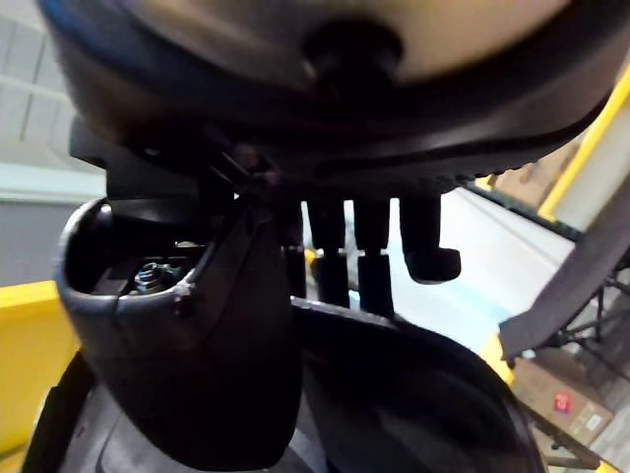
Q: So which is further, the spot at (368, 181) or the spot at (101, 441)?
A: The spot at (101, 441) sits farther back.
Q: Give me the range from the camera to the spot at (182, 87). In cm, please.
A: 4.8 centimetres.
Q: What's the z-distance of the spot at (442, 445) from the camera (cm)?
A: That's 8.6 centimetres.
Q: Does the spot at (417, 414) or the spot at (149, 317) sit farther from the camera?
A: The spot at (417, 414) sits farther back.
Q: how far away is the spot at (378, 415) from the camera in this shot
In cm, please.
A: The spot at (378, 415) sits about 9.9 centimetres away.
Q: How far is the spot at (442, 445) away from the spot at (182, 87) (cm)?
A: Estimated: 10.9 centimetres.
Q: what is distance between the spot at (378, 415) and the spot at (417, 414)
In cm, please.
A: Straight line: 1.8 centimetres.
